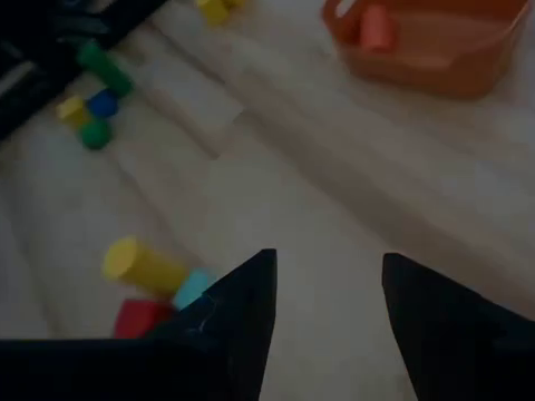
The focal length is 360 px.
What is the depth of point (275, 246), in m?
0.285
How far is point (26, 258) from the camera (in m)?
0.378
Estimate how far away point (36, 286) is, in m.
0.353
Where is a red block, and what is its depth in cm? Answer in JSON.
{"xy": [144, 313], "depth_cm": 25.7}
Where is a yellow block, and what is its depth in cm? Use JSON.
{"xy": [134, 265], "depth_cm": 24.6}
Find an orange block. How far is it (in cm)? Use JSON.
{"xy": [377, 21], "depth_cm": 32.3}
